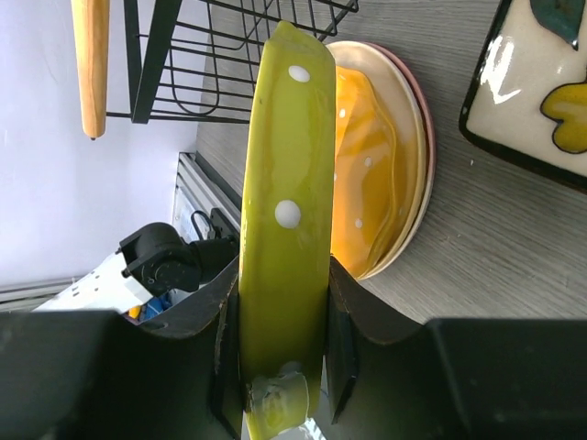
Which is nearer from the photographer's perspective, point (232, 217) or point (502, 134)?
point (502, 134)

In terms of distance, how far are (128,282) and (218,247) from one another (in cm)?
12.3

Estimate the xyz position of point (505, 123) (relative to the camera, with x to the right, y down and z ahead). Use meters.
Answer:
(0.103, -0.047, 0.174)

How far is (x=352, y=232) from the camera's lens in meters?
0.277

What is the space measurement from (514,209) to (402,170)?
71mm

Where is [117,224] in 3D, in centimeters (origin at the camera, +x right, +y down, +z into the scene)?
(-36.6, 0.9, 73.9)

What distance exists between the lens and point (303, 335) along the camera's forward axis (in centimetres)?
10.6

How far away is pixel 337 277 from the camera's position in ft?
0.377

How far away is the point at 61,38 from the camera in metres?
0.541

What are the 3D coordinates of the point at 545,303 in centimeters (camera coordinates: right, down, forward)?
(14.3, 4.8, 20.3)

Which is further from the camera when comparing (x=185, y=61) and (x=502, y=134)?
(x=185, y=61)

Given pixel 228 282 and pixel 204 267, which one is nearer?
pixel 228 282

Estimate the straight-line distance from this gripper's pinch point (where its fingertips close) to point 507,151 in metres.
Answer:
0.120

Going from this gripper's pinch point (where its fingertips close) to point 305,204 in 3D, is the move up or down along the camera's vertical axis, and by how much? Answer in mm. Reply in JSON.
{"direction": "up", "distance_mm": 22}

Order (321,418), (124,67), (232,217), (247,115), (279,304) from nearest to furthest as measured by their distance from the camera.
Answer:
(279,304) < (321,418) < (247,115) < (232,217) < (124,67)

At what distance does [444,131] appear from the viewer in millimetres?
249

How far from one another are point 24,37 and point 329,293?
642 mm

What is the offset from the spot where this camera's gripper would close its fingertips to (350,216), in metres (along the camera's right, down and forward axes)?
(0.046, -0.020, 0.127)

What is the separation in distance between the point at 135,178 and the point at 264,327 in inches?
27.15

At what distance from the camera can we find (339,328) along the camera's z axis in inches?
3.58

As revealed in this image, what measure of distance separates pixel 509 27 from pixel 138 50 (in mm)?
367

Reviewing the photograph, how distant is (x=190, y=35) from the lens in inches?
24.11

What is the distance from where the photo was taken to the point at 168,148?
714 mm

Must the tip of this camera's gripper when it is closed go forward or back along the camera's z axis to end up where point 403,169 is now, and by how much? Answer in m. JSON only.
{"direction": "forward", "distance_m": 0.094}

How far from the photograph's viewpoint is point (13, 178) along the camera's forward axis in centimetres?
59.9

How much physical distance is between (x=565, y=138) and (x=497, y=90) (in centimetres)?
4.0

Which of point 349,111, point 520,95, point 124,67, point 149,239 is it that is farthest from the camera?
point 124,67
